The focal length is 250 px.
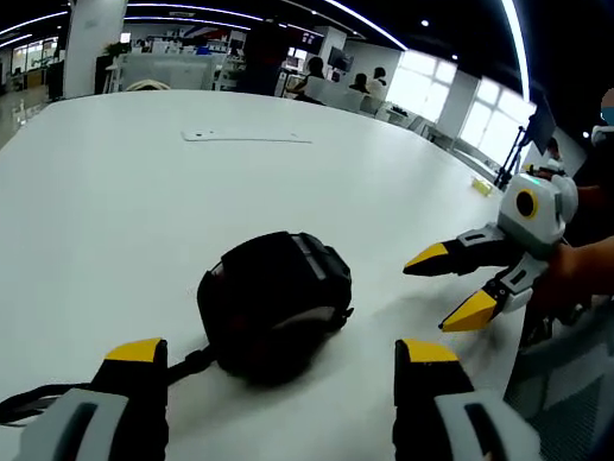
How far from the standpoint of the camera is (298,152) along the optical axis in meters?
0.490

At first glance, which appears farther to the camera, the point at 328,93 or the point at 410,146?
the point at 328,93

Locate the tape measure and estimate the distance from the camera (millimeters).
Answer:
(276, 303), 107 millimeters

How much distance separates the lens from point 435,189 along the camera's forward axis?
2.033ft

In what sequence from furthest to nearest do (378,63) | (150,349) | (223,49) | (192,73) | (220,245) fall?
1. (378,63)
2. (223,49)
3. (192,73)
4. (220,245)
5. (150,349)

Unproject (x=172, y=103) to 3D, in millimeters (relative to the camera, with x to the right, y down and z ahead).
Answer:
(-383, -368, 584)

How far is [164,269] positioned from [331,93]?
77.82 inches

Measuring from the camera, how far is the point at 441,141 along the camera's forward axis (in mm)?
4828

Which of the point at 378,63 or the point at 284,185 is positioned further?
the point at 378,63

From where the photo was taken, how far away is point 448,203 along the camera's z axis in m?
0.567

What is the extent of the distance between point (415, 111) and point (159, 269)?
6.635 m

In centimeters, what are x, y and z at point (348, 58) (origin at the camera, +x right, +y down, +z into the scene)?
(81.1, -316.3, 381.4)

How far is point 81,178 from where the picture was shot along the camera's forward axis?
224 millimetres

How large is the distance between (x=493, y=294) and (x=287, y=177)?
0.315 metres

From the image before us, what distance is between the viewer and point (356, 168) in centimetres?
52.4

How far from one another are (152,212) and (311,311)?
0.675ft

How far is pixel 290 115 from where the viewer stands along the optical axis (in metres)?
0.762

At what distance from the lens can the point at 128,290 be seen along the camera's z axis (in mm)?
152
